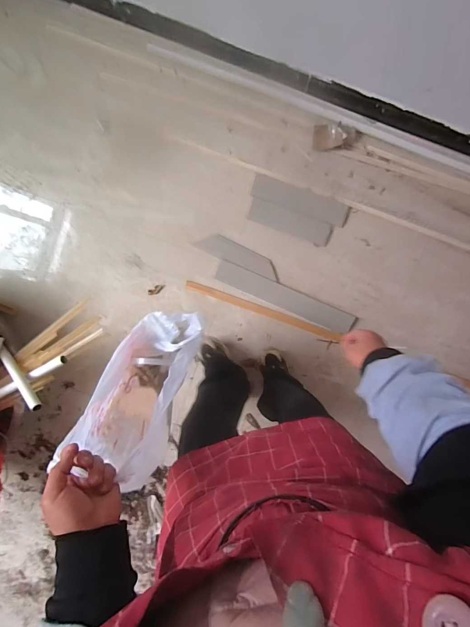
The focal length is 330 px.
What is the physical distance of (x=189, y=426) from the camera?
690 millimetres

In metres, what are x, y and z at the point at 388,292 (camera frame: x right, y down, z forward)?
(0.525, -0.072, 1.125)

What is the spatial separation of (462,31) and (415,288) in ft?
2.293

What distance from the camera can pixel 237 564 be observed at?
0.227 m

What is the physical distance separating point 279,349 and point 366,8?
1012 mm

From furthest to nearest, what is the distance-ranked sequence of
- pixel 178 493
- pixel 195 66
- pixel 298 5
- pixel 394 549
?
pixel 195 66 → pixel 298 5 → pixel 178 493 → pixel 394 549

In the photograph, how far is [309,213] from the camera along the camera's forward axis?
1.108m

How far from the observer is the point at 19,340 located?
1144 millimetres

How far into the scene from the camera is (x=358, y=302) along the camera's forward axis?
1118 mm

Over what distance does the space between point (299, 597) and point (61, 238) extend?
4.054 ft

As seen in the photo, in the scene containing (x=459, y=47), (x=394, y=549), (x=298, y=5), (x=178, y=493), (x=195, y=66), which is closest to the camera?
(x=394, y=549)

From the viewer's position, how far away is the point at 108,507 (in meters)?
0.384

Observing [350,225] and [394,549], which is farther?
[350,225]

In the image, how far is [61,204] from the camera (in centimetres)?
113.1

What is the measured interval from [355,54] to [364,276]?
661 millimetres

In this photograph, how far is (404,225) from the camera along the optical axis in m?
1.100

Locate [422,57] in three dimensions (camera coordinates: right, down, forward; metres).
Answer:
(0.525, -0.714, 0.933)

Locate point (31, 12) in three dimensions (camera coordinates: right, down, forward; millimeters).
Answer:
(-647, -955, 1087)

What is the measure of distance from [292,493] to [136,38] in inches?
52.79

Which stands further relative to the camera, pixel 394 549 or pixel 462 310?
pixel 462 310

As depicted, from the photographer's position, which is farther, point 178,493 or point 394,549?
point 178,493

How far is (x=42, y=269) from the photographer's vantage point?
45.94 inches

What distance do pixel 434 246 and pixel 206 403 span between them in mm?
921
